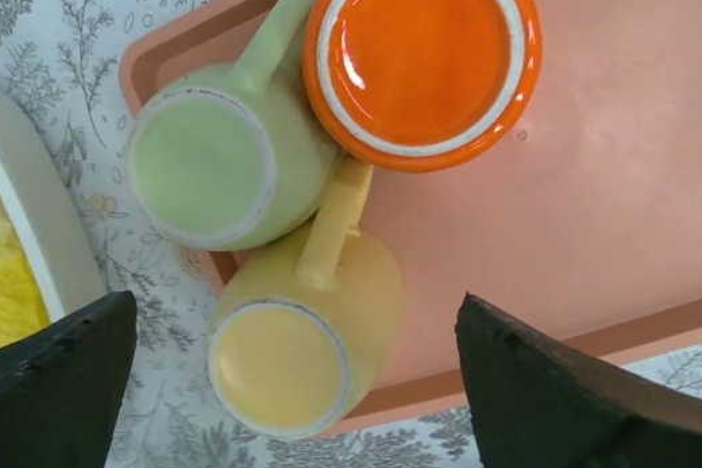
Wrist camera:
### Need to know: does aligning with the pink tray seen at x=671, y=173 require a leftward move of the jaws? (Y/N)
N

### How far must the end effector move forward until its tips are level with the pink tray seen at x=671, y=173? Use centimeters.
About 11.1 cm.

